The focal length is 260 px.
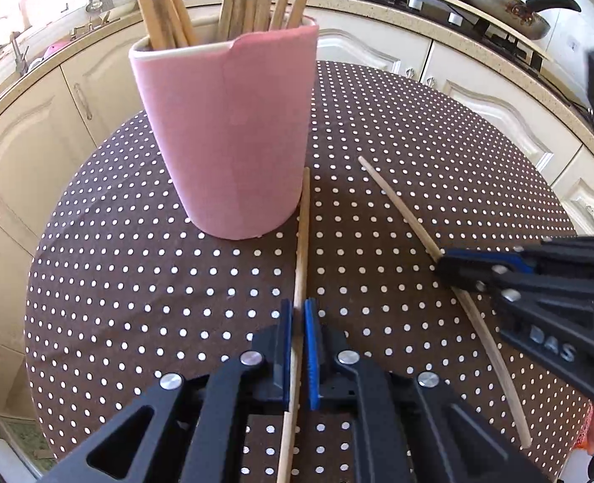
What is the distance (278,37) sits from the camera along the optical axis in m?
0.059

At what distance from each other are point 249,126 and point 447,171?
181 mm

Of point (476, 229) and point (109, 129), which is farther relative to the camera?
point (109, 129)

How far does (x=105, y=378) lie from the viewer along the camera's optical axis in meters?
0.096

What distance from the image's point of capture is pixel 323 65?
28.4 cm

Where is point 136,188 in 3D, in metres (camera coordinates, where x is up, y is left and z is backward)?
(0.039, 0.118, -0.162)

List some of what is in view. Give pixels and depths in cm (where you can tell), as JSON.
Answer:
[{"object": "pink cup", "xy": [226, 129], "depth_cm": 8.0}, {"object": "cabinets", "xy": [62, 100]}, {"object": "tablecloth", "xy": [419, 137], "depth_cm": 21.0}]

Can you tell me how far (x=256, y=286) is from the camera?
13.1 centimetres

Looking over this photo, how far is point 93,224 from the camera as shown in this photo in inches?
5.70

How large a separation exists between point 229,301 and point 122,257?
0.077 meters

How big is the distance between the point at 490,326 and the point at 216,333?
16.1 cm

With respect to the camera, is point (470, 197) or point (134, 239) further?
point (470, 197)

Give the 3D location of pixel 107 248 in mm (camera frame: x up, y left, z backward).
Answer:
(-4, 124, -136)

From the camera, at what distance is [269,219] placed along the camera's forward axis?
0.452 ft

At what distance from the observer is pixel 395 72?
0.443 meters

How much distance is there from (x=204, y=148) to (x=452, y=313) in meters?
0.151

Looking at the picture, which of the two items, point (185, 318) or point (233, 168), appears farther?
point (185, 318)

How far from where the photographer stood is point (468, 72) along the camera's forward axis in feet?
1.122
